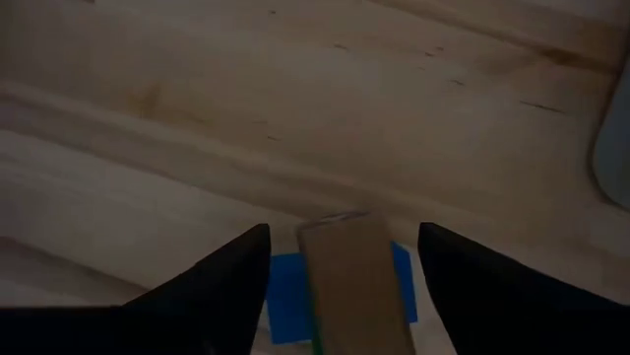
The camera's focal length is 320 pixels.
1. Does the plain wood bar near (349, 276) or the blue block near (281, 297) sit farther from the camera?
The blue block
2. What distance separates point (362, 197) from the camera? [cm]
16.0 centimetres
3. Give the depth of point (232, 140) relative to the camera. [cm]
15.6 centimetres
4. Depth to point (445, 107), please. [cm]
16.1 centimetres
5. Where along the depth axis is point (378, 317), counting from the camera? [cm]
8.8 centimetres
6. distance camera point (570, 282)
[cm]
16.7 centimetres
